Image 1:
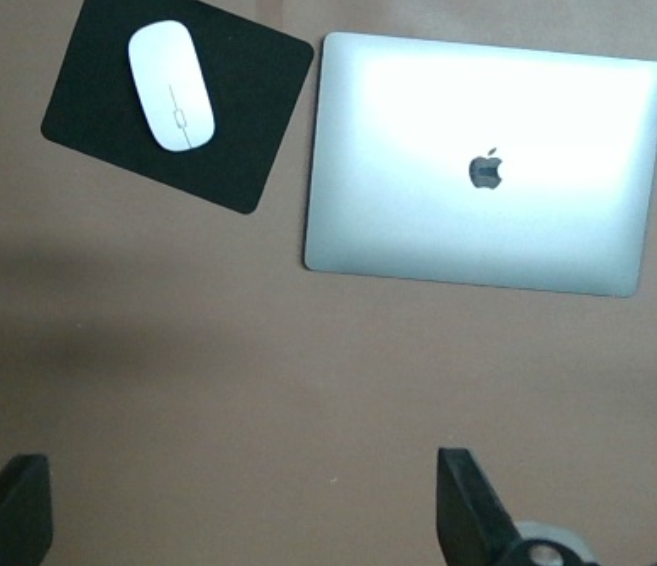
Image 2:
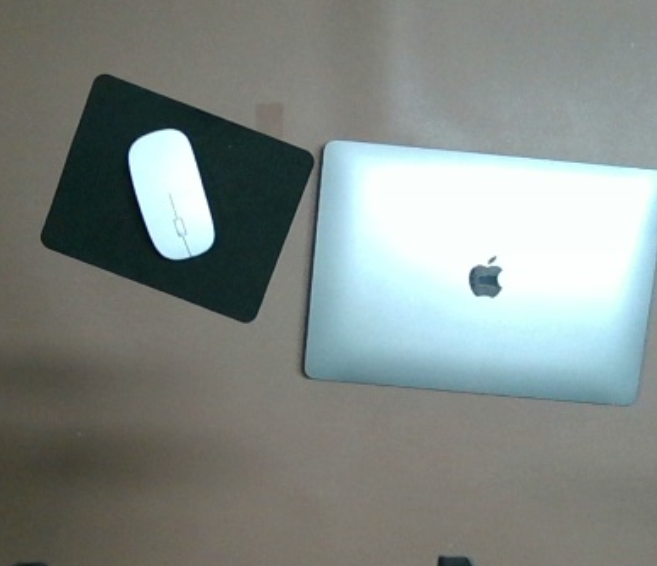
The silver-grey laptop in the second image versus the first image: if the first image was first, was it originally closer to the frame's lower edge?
No.
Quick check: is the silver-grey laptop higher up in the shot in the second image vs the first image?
No.
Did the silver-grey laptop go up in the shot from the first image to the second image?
No.
